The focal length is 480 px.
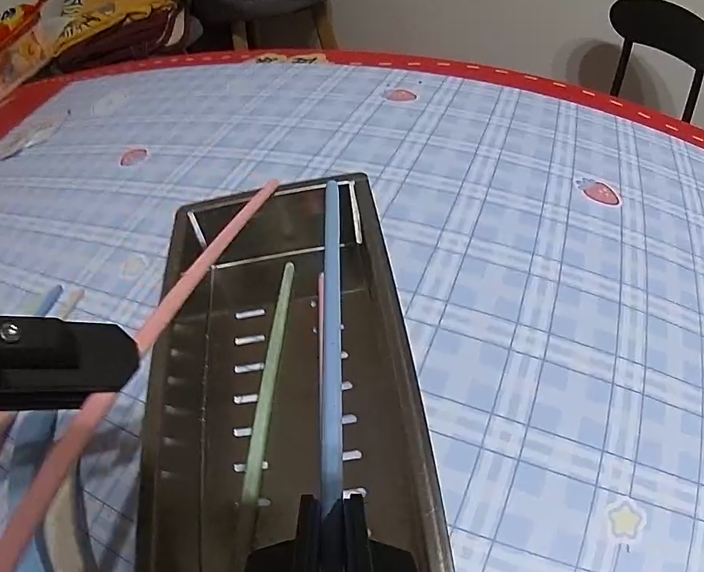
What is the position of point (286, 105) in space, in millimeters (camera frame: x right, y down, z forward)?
(-53, -155, 385)

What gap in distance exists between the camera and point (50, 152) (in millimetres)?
413

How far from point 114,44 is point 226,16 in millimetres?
275

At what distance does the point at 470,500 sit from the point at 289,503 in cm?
6.9

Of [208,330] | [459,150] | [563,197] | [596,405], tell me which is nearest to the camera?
[596,405]

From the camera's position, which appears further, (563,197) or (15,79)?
(15,79)

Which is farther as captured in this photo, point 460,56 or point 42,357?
point 460,56

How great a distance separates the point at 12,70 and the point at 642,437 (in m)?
0.970

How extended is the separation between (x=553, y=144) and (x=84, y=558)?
37.6 centimetres

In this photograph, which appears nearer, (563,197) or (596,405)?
(596,405)

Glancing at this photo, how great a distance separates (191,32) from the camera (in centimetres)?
81.9

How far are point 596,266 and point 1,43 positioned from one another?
907 mm

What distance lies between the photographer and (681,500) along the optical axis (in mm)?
150

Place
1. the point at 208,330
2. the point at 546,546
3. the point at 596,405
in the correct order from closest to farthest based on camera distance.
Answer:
1. the point at 546,546
2. the point at 596,405
3. the point at 208,330

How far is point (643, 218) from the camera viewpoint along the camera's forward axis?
264 millimetres

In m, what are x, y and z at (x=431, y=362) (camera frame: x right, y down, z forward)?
(0.035, 0.033, 0.205)

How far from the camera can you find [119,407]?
0.664ft

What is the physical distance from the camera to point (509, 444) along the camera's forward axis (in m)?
0.176

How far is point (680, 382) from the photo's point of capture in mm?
186

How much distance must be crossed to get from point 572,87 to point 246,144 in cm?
30.2

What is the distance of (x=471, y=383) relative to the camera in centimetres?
19.7

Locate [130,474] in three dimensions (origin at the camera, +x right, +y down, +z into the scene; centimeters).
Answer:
(-9.6, 7.8, 17.9)

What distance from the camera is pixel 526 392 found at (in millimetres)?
191
